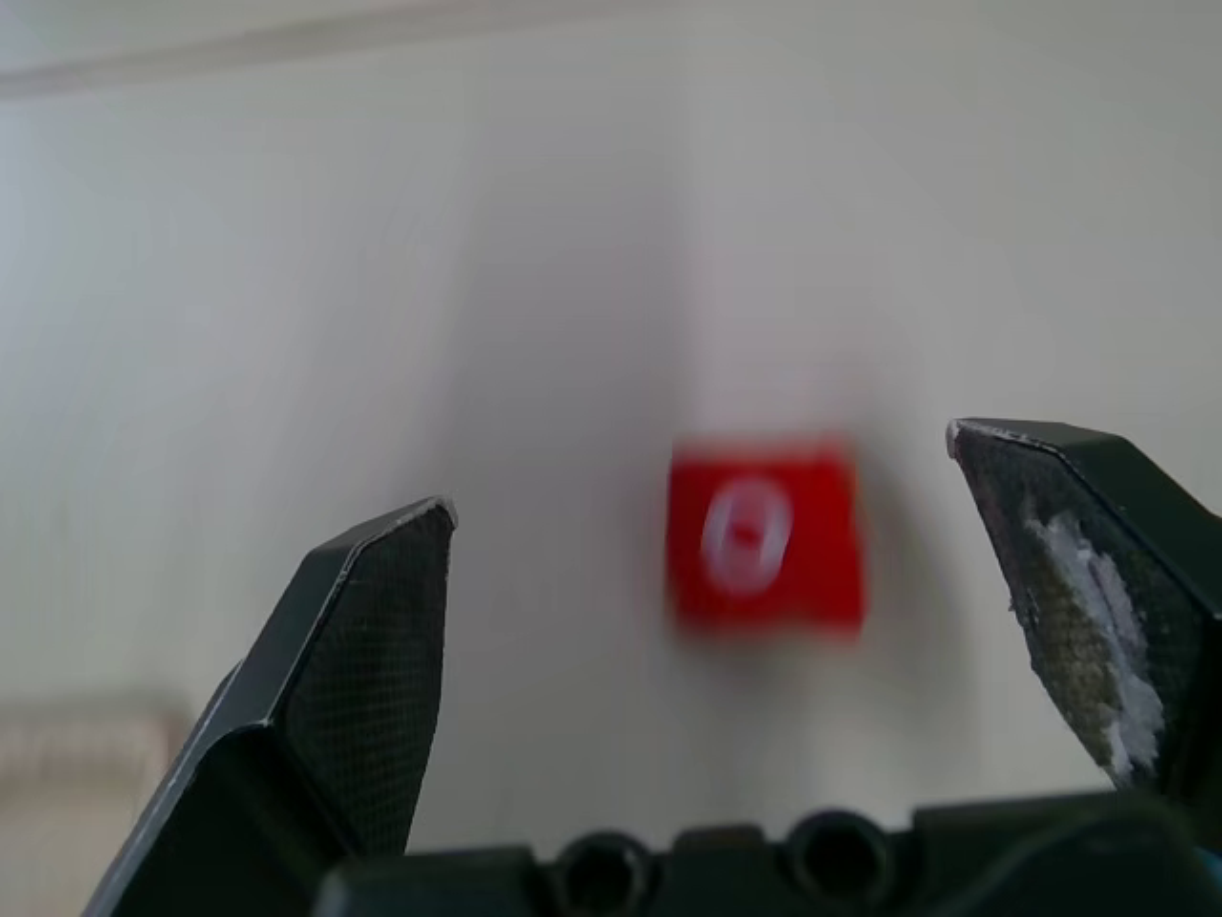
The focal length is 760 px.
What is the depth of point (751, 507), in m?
0.113
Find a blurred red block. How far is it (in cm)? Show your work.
Position in the image: (764, 535)
Opposite edges: (669, 537), (858, 537)
Span in the image = 858 − 669 = 189 px
Physical span ≈ 2.8 cm
Depth = focal length × physical span / span in the image = 760 × 2.8 / 189 = 11.3 cm
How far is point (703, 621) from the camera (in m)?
0.112
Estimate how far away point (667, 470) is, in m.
0.125
